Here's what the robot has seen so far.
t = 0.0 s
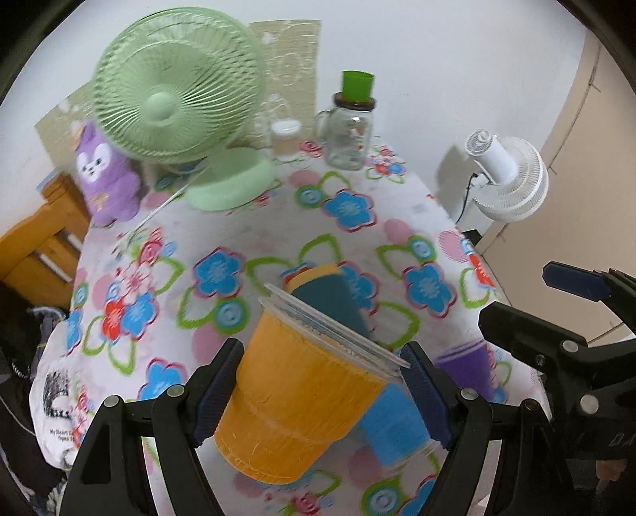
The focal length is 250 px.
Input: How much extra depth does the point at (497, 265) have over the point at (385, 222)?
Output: 796 millimeters.
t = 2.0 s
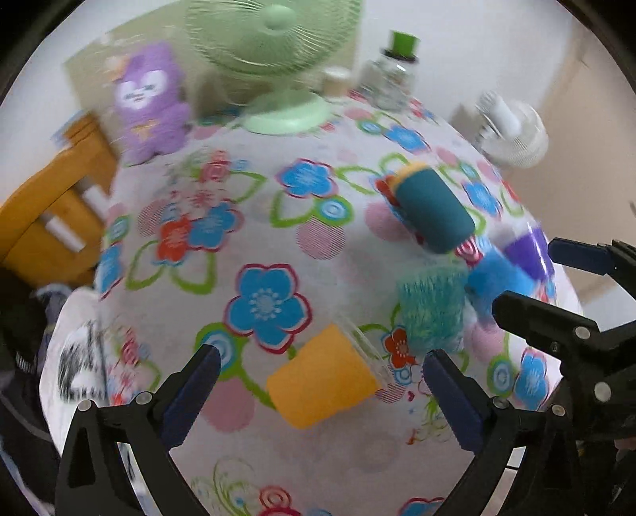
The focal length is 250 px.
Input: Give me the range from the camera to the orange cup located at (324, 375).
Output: 156 millimeters.
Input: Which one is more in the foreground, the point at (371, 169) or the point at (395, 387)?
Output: The point at (395, 387).
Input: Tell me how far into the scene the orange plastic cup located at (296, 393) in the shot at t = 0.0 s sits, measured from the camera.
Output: 77 millimeters.
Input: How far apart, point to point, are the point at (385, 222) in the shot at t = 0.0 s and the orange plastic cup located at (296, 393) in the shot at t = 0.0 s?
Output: 337 millimeters.
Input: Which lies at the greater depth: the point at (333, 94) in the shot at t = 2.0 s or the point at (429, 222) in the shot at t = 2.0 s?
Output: The point at (333, 94) in the shot at t = 2.0 s.
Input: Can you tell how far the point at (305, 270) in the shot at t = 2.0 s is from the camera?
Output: 256 millimeters.
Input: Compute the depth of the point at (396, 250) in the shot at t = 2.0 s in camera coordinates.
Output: 272 millimeters.
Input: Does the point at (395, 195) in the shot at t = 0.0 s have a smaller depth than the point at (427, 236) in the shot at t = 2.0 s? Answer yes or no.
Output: No.
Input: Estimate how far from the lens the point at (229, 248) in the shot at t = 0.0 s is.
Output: 334 millimeters.
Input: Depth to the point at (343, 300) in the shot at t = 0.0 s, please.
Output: 246 millimeters.
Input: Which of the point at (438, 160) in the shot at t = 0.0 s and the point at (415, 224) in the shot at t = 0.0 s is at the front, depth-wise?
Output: The point at (415, 224) in the shot at t = 0.0 s.
